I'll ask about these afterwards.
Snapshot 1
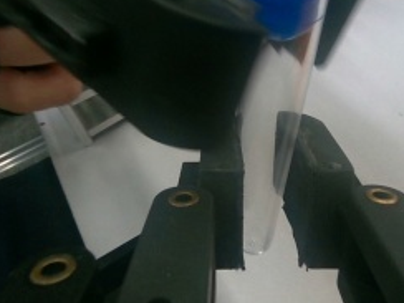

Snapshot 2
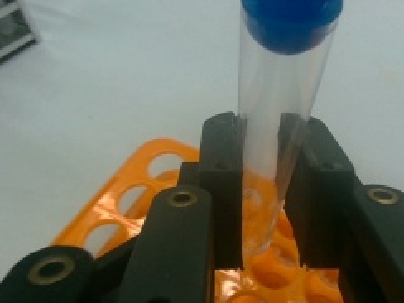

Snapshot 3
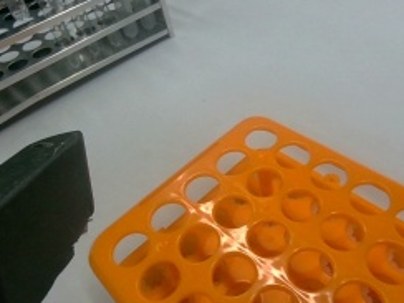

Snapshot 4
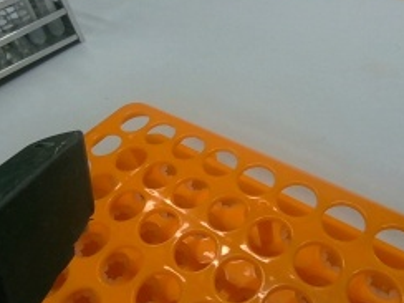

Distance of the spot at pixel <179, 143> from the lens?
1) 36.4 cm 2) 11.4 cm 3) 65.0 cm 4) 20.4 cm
4)
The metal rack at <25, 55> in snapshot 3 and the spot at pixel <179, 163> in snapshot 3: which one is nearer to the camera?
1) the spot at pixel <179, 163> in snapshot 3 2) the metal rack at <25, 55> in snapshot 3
1)
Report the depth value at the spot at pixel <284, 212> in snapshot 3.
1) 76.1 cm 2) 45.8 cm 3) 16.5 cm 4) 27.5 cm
3)
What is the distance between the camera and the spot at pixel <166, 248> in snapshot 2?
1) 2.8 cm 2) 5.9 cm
2)
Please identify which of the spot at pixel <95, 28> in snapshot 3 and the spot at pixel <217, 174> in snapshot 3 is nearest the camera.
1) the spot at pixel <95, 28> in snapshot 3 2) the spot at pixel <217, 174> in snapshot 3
2)
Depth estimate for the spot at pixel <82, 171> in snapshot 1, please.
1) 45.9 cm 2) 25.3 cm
2)
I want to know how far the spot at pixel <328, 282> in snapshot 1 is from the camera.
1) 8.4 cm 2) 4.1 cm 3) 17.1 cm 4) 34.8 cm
3)
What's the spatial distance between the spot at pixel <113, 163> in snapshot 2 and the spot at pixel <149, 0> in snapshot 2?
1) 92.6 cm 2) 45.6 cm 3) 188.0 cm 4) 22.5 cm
4)
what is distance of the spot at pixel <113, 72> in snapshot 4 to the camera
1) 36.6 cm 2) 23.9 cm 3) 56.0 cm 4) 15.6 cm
1)
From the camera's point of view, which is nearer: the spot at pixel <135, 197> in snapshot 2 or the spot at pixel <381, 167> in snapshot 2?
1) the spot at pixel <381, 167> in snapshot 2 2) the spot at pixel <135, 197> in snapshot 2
2)
